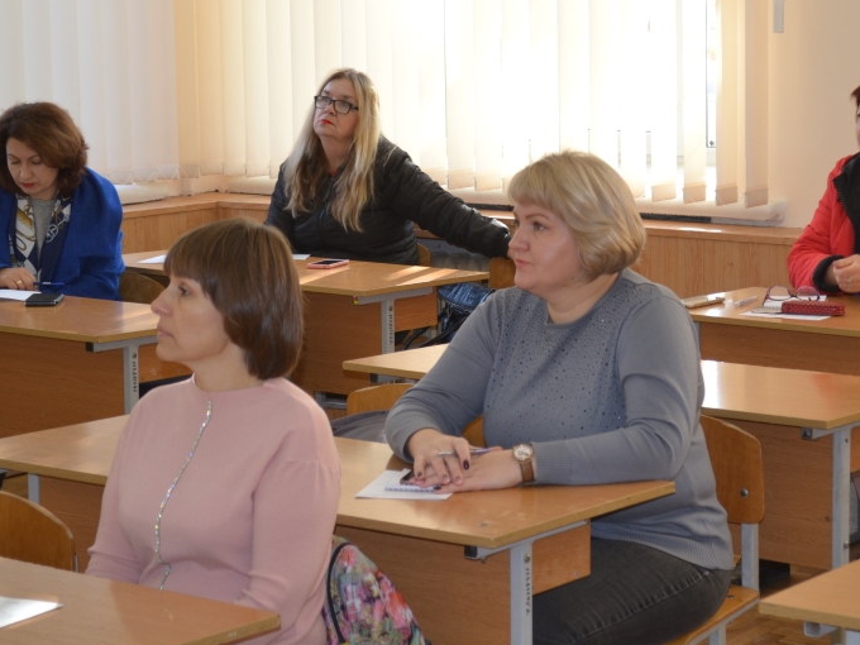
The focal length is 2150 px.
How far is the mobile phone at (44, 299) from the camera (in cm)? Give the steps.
Edges: (25, 299), (63, 299)
Actual span parallel to the image plane: about 10.0 cm
Span in pixels = 63 - 25 = 38 px
Depth = focal length * actual span / span in pixels = 2150 * 10.0 / 38 = 565.8 cm
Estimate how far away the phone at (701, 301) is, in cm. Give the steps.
Edges: (683, 304), (725, 296)
Actual span parallel to the image plane: about 10.5 cm
Span in pixels = sqrt((725 - 683)^2 + (304 - 296)^2) = 43 px
Depth = focal length * actual span / span in pixels = 2150 * 10.5 / 43 = 525.0 cm
